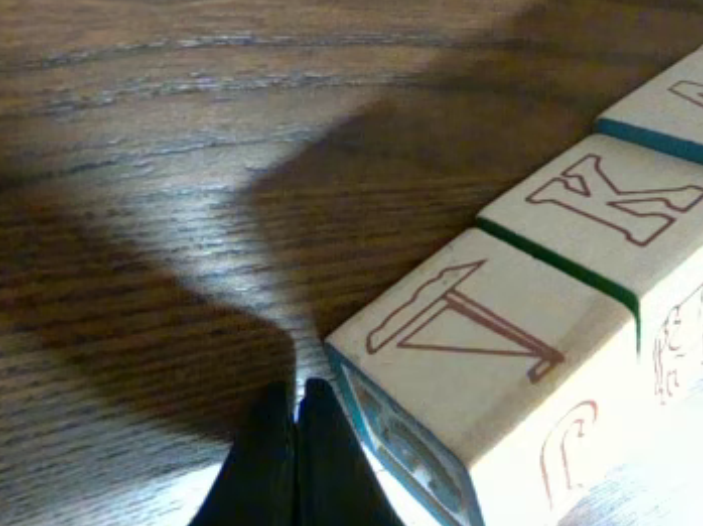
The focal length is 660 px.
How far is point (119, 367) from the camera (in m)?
0.080
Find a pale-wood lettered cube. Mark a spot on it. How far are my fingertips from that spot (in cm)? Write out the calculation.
Where the fingertips would meet: pixel (296, 414), depth ≈ 9.5 cm
Pale-wood lettered cube: pixel (490, 379), depth ≈ 8.1 cm
Forward = object depth − fingertip depth = 8.1 − 9.5 = -1.4 cm
Right of the fingertips ≈ 2.4 cm
Down from the fingertips ≈ -0.9 cm
Total distance = √(forward² + right² + down²) = √((-1.4)² + 2.4² + (-0.9)²) = 2.9 cm
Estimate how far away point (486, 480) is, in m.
0.076
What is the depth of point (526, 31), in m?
0.100
